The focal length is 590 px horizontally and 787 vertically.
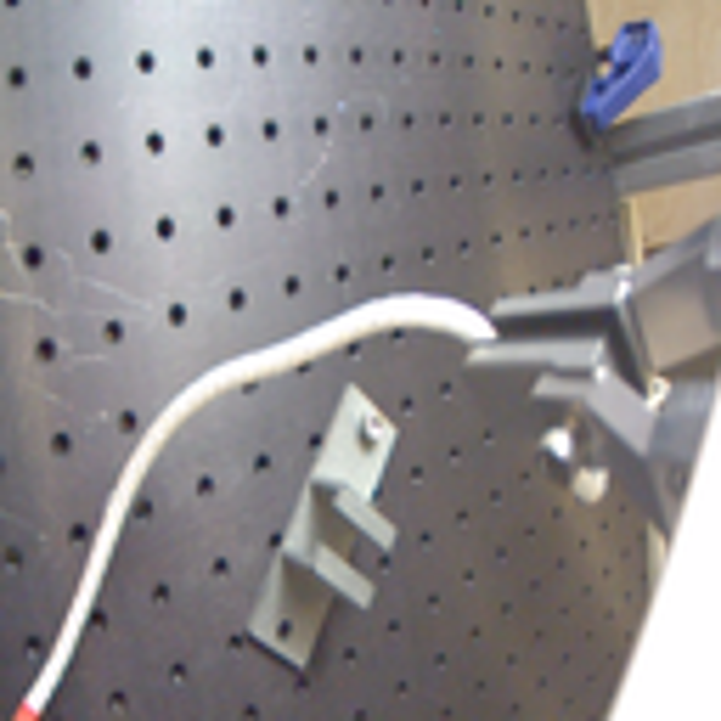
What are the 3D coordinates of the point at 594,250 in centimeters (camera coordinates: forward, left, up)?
(36.8, -15.0, 5.7)

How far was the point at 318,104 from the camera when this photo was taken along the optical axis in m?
0.246

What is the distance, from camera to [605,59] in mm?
379

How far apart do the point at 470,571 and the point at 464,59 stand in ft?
0.676

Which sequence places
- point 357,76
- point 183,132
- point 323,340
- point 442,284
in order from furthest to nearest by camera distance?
point 442,284 → point 357,76 → point 183,132 → point 323,340

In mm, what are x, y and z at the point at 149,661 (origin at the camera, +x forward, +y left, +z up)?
(200, 81, -83)

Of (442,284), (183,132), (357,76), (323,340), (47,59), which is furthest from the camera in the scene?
(442,284)

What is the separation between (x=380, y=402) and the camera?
26.4 centimetres

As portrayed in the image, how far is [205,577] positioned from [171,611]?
0.054ft

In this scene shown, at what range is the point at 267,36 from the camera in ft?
0.761

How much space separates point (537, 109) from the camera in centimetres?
33.6

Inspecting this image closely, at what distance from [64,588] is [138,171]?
0.115 meters

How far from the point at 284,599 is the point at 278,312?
87 mm

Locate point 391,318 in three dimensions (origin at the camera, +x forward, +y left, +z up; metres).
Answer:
(0.148, -0.006, 0.009)

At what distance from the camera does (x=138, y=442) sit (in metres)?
0.201

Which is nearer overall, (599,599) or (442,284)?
(442,284)

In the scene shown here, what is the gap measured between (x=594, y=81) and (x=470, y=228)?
156mm

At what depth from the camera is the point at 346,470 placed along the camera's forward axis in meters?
0.249

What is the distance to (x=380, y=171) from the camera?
26.5 cm

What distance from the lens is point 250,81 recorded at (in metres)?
0.228

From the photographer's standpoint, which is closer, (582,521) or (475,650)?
(475,650)

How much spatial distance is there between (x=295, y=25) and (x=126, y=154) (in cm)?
8.8

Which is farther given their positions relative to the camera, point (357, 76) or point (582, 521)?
point (582, 521)
